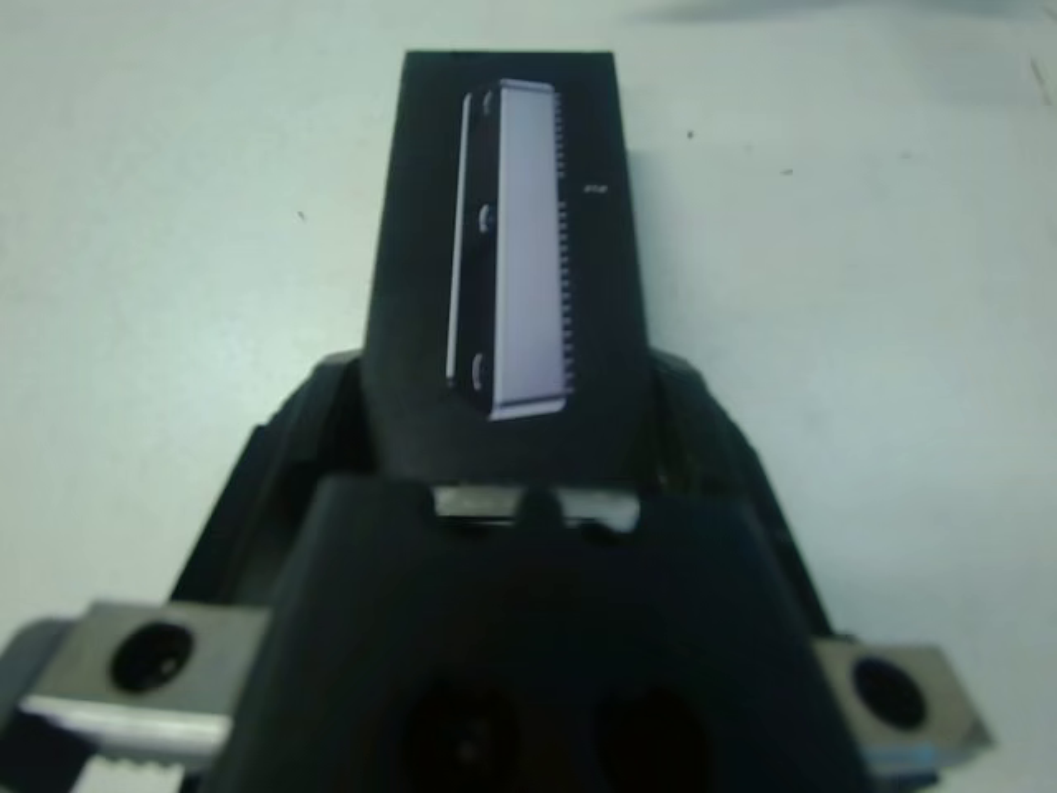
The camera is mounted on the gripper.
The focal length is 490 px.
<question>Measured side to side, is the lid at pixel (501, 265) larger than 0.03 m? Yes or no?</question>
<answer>Yes.</answer>
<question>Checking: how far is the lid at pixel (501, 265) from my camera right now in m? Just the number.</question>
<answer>0.102</answer>
